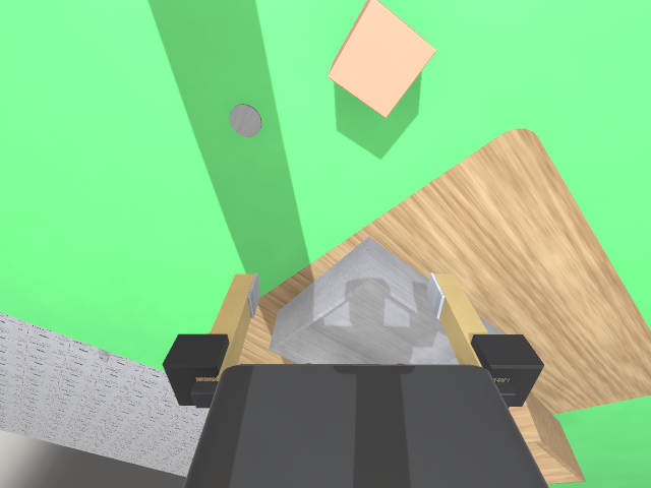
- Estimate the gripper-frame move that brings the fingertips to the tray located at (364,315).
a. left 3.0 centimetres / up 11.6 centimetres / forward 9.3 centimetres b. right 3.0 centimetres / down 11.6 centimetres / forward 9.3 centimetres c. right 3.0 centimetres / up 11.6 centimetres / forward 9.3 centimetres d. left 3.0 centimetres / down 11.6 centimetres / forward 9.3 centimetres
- b
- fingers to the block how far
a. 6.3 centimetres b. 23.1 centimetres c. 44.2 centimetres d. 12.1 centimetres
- d
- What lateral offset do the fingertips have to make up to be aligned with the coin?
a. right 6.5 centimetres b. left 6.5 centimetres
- b
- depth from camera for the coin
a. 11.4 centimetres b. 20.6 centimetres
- b
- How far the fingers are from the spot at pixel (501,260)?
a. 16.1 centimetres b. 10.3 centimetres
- a
